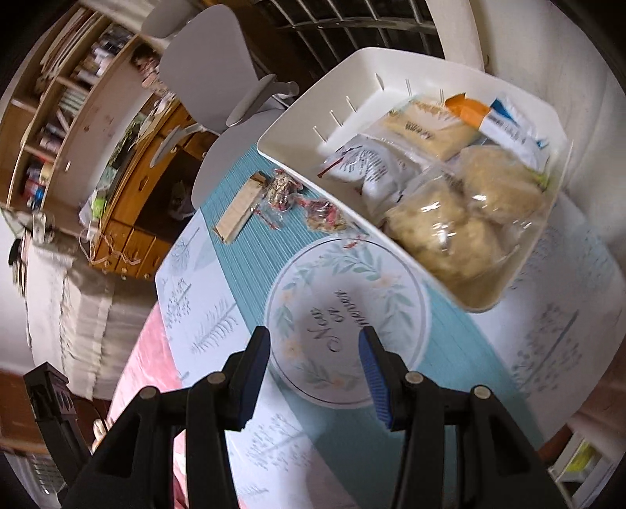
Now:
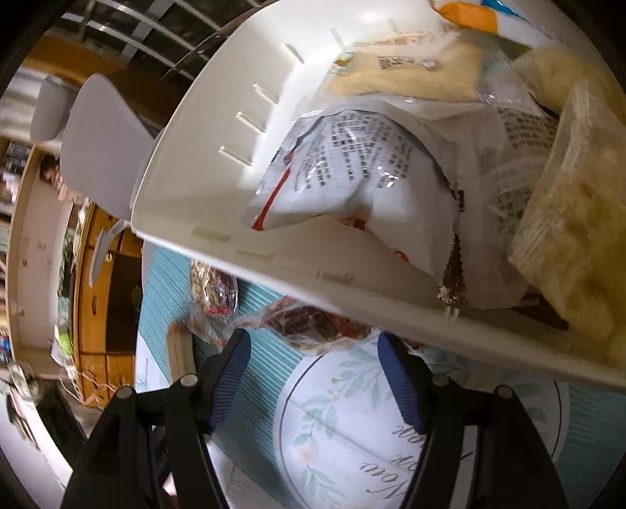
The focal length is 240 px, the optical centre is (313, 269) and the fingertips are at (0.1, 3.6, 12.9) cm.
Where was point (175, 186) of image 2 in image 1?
[284, 138]
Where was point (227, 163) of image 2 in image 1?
[314, 135]
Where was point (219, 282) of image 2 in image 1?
[287, 193]
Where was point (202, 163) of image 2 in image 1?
[301, 130]
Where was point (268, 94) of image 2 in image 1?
[352, 104]
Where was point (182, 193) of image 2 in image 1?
[286, 143]
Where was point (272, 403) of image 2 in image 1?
[283, 262]
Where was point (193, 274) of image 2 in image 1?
[273, 184]
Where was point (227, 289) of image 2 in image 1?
[289, 198]
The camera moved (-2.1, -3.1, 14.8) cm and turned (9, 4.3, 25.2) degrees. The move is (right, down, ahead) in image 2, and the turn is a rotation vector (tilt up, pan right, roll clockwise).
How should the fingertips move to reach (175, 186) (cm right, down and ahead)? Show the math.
Same point in image 1: (284, 138)
Lens distortion: too large to triangulate
Depth by eye ≈ 14.9 cm
Right of the camera ≈ -10.3 cm
Down from the camera ≈ -6.2 cm
Offset = (right, down, depth) - fingertips = (-10.3, -6.2, 14.9) - (0.1, 3.6, 12.9) = (-10.4, -9.8, 2.0) cm
Between the fingers? no
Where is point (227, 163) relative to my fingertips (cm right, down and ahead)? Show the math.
Same point in image 1: (314, 135)
Lens distortion: too large to triangulate
Depth by eye ≈ 17.9 cm
Right of the camera ≈ -7.3 cm
Down from the camera ≈ -9.0 cm
Offset = (right, down, depth) - fingertips = (-7.3, -9.0, 17.9) - (0.1, 3.6, 12.9) = (-7.4, -12.6, 5.0) cm
Between the fingers? no
